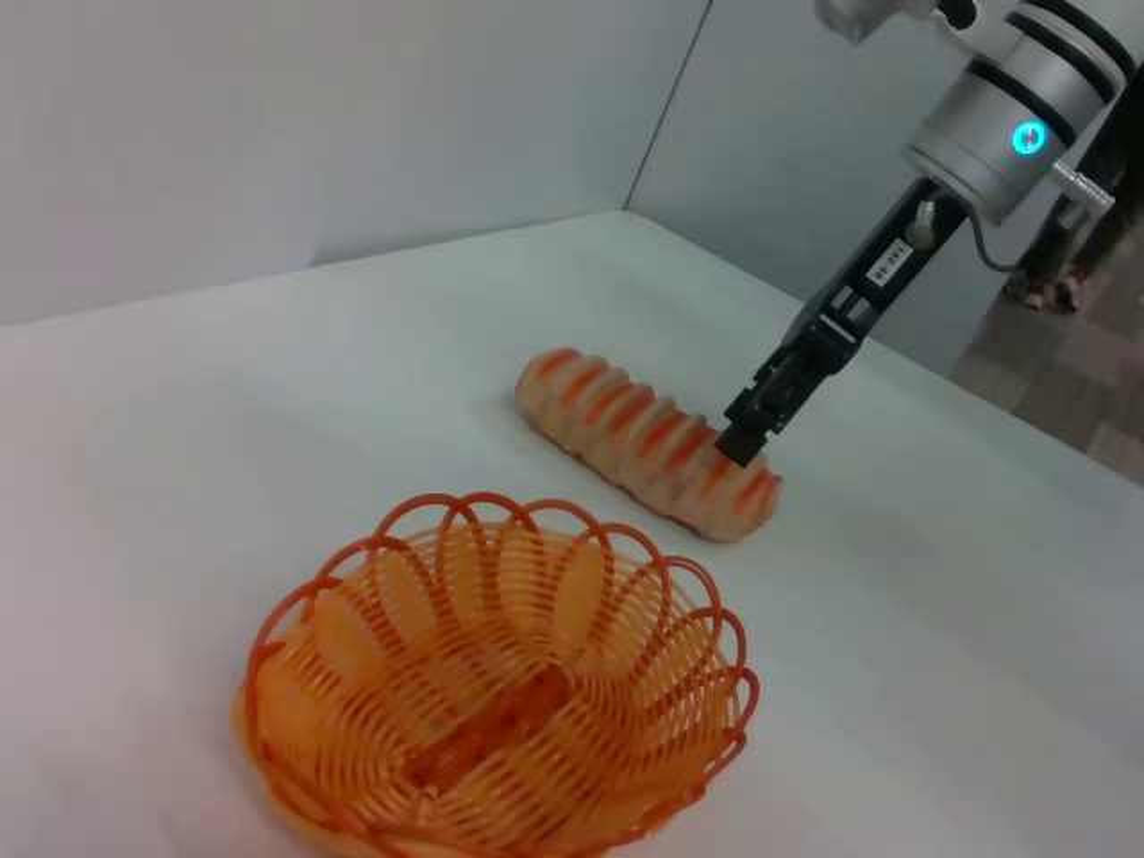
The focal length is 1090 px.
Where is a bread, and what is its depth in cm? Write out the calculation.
Pixel: (617, 420)
Edges: (527, 364), (765, 523)
Apparent size = √((765 - 527)² + (523 - 364)²) = 286 px
Real size ≈ 14.0 cm
Distance = focal length · real size / apparent size = 1090 · 14.0 / 286 = 53.4 cm
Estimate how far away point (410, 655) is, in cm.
36.0
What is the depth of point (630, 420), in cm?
52.0
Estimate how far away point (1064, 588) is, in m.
0.60
